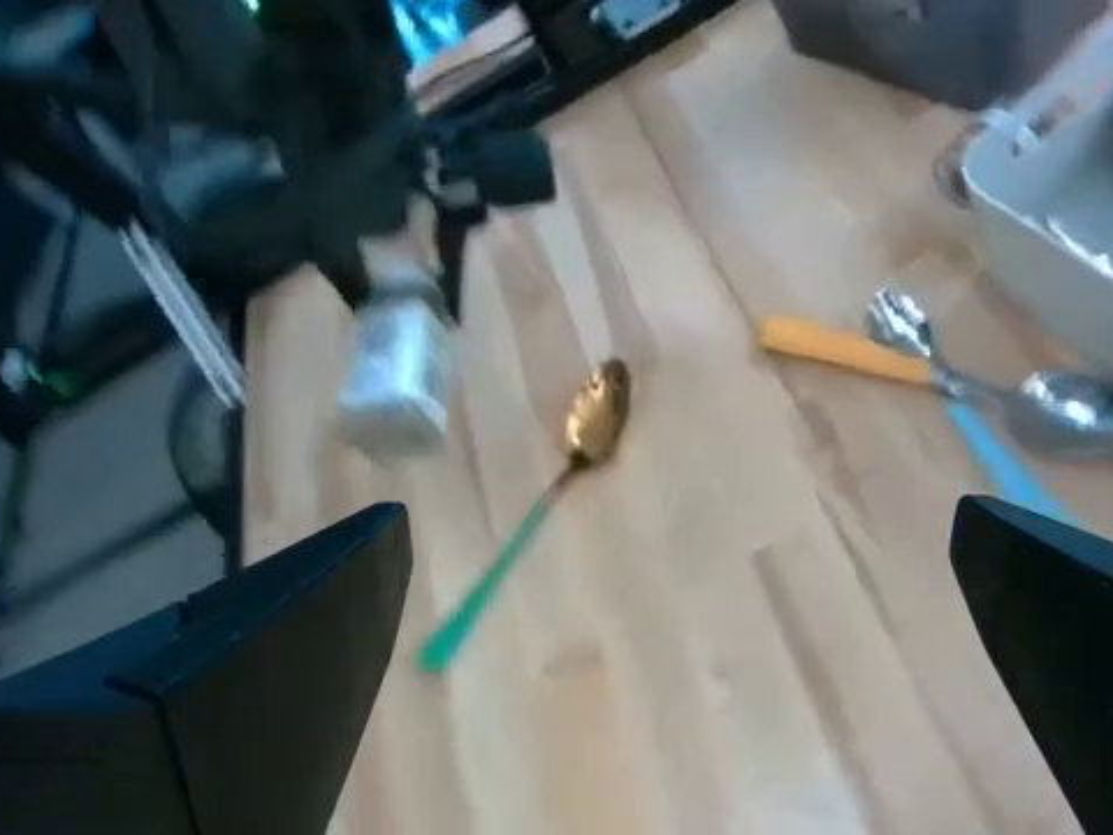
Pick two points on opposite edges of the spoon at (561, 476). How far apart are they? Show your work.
Actual size ≈ 19.0 cm
Opposite edges: (447, 665), (627, 370)
Apparent size = sqrt((627 - 447)^2 + (665 - 370)^2) = 346 px
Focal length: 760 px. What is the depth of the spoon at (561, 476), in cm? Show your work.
Depth = focal length * actual size / apparent size = 760 * 19.0 / 346 = 41.7 cm
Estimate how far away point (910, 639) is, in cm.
32.7
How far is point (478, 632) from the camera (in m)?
0.415
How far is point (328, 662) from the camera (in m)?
0.082
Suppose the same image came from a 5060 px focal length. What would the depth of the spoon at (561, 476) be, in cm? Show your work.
Depth = focal length * actual size / apparent size = 5060 * 19.0 / 346 = 277.9 cm
